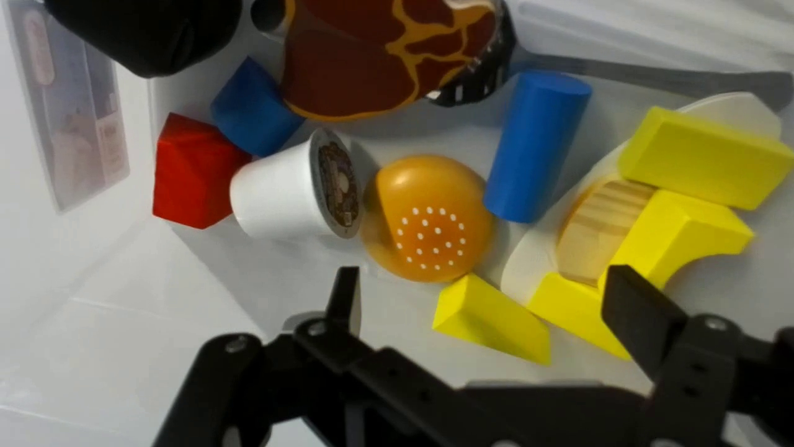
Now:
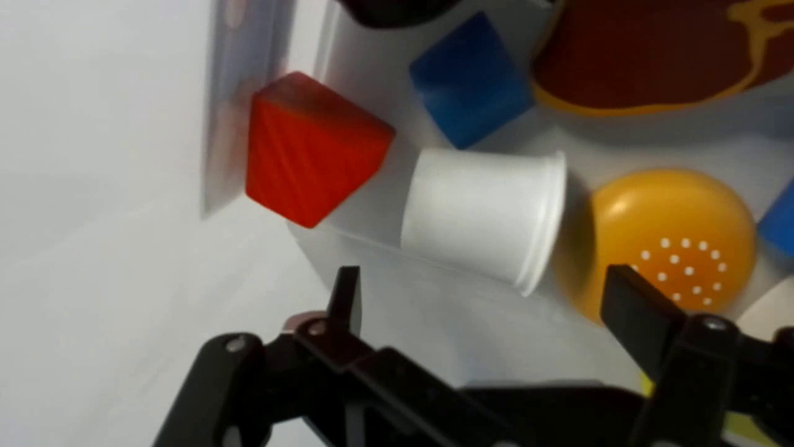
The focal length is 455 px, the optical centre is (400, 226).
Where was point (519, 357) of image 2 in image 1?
hidden
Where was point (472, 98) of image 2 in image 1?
[250, 117]
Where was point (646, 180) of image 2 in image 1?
[400, 165]
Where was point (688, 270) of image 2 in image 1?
[437, 230]
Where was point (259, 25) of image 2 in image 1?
[77, 83]
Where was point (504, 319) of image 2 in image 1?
hidden
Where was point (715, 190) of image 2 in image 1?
[448, 169]
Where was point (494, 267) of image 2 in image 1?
[280, 237]
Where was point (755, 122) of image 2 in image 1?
[468, 116]
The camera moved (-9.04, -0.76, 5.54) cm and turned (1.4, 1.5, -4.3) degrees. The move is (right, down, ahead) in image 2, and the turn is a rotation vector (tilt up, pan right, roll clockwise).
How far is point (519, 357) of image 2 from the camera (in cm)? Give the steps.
Same point in image 1: hidden, so can't triangulate
Estimated depth ≈ 21.8 cm
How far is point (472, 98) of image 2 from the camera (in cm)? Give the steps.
Same point in image 1: (250, 117)
Lens distortion: small
Without the rotation = (250, 117) rotated by (-1.4, -1.5, 4.3) degrees = (246, 116)
Parallax in x = 246 - 472 = -226 px
Pixels from centre = 246 - 400 = -154 px
Depth = (focal length · move right - pixels from centre · move ahead) / parallax = (455 · (-9.04) - (-154) · 5.54) / (-226) = (-4113.2 - (-853.16)) / (-226) = -3260.04 / (-226) = 14.4 cm
